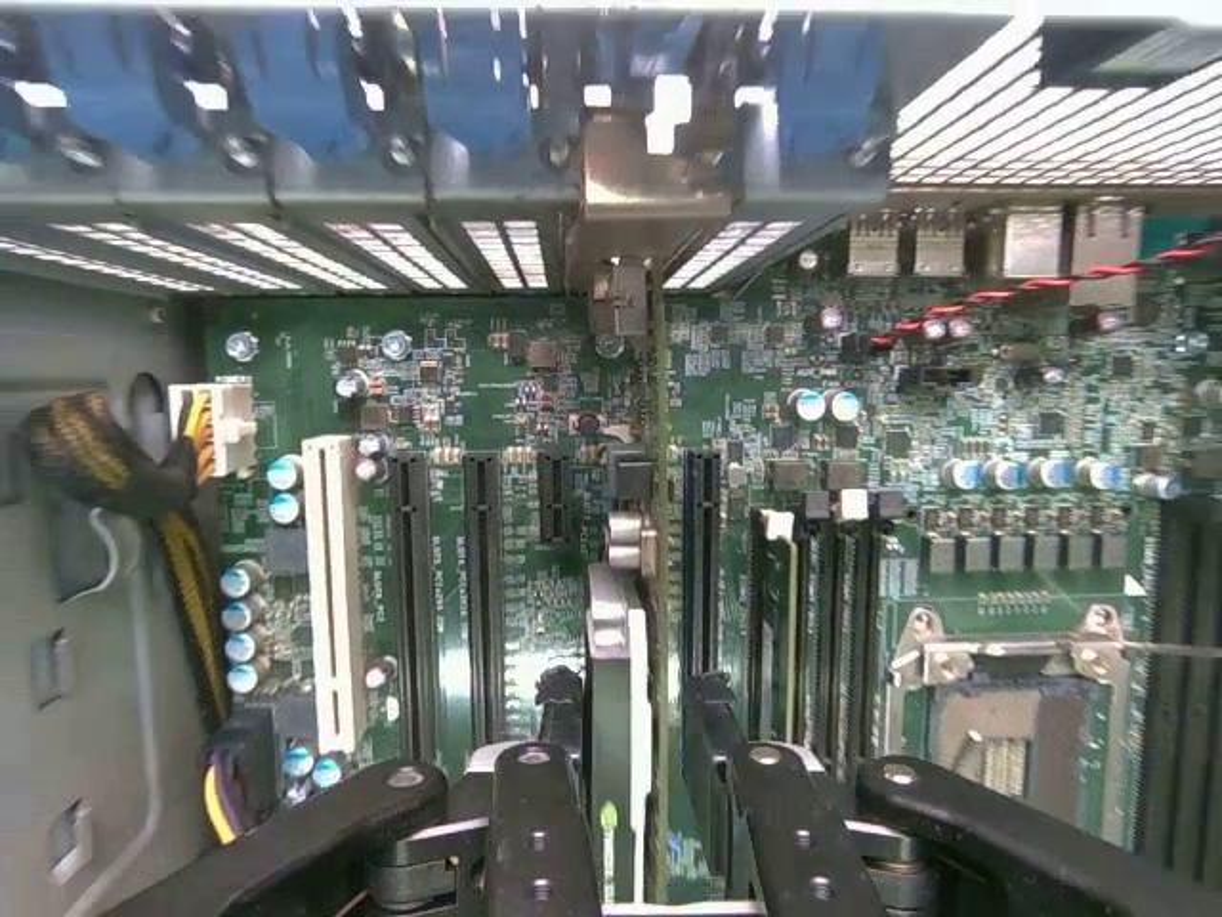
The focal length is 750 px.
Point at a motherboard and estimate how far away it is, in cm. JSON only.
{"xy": [905, 511], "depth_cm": 21.5}
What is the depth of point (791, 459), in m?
0.21
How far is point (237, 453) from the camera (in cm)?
19.4
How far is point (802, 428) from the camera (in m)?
0.21
